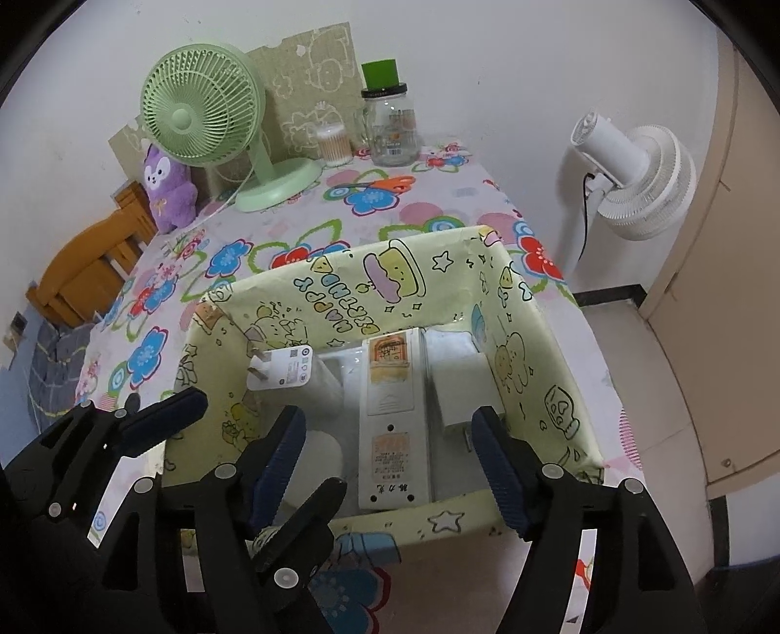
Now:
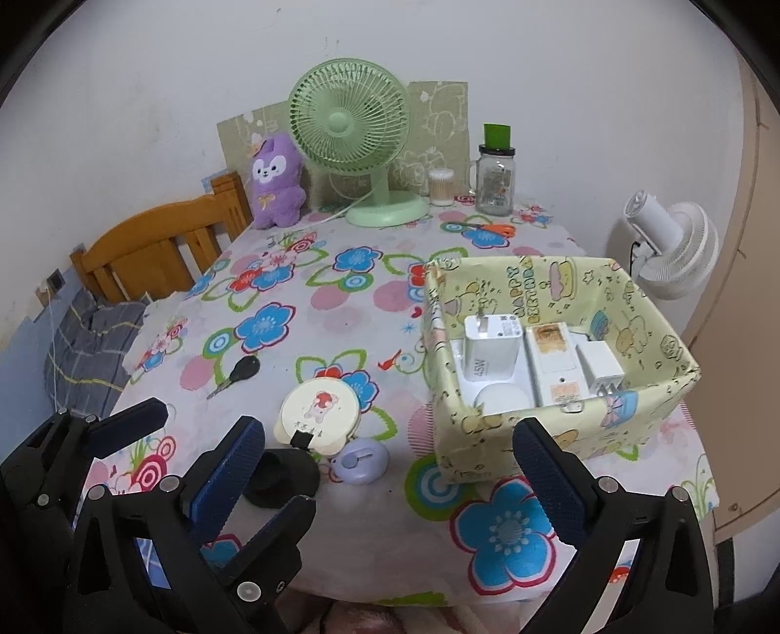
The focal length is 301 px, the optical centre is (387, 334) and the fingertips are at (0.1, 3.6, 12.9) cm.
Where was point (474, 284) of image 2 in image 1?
[262, 307]
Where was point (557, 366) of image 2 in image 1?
[388, 405]
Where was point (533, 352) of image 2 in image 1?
[362, 382]
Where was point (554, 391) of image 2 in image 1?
[375, 446]
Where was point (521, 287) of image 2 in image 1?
[327, 298]
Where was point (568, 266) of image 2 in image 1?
[396, 254]
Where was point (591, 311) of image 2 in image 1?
[466, 303]
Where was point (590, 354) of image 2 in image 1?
[442, 386]
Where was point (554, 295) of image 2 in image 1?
[388, 296]
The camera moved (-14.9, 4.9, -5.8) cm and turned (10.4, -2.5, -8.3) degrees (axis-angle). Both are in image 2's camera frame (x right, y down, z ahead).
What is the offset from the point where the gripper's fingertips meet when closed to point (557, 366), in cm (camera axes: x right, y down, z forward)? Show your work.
In image 1: (388, 405)
Lens distortion: too large to triangulate
Depth by eye: about 23.1 cm
Right of the camera: about 14.8 cm
Down from the camera: about 2.8 cm
Offset = (right, down, depth) - fingertips = (14.8, 2.8, 23.1) - (0.1, 3.6, 12.9) = (14.7, -0.8, 10.2) cm
Between the fingers? no
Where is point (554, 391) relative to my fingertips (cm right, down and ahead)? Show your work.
In image 1: (375, 446)
Lens distortion: too large to triangulate
Depth by eye: about 21.6 cm
Right of the camera: about 13.6 cm
Down from the camera: about 4.7 cm
Offset = (right, down, depth) - fingertips = (13.6, 4.7, 21.6) - (0.1, 3.6, 12.9) = (13.5, 1.1, 8.7) cm
Between the fingers? no
